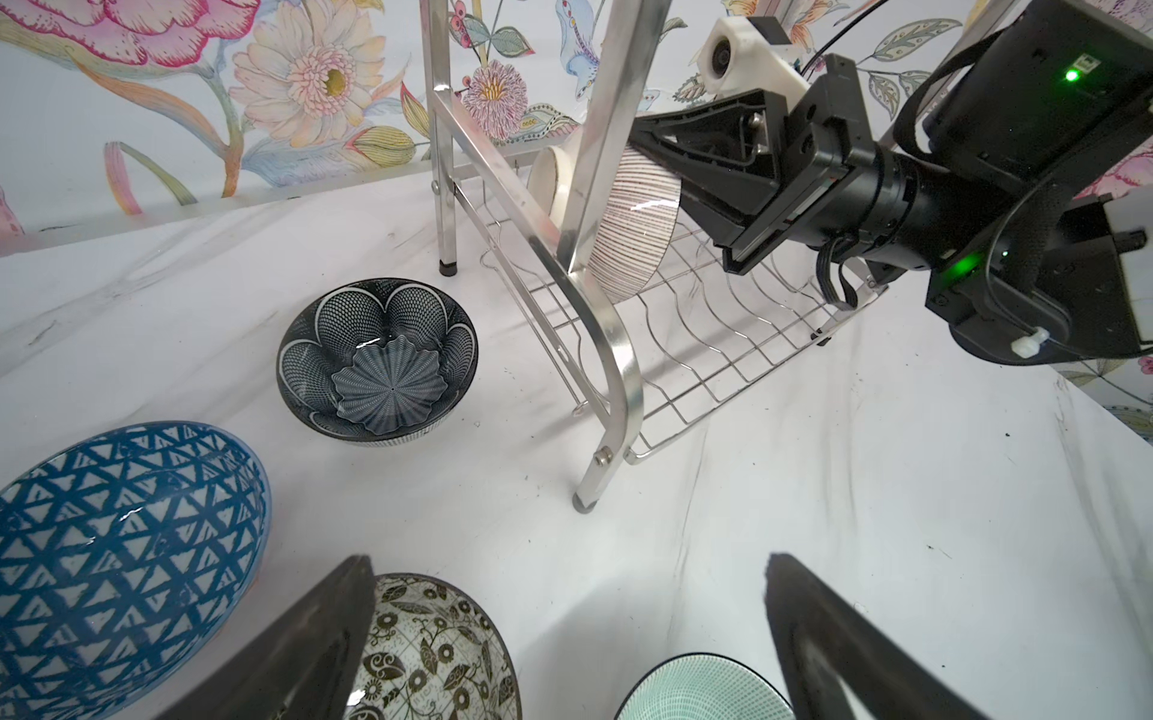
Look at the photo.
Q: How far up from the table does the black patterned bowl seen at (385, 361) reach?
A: 5.4 centimeters.
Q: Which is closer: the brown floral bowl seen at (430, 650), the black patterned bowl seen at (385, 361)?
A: The brown floral bowl.
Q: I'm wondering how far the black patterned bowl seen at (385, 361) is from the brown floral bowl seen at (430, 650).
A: 17.4 centimeters.
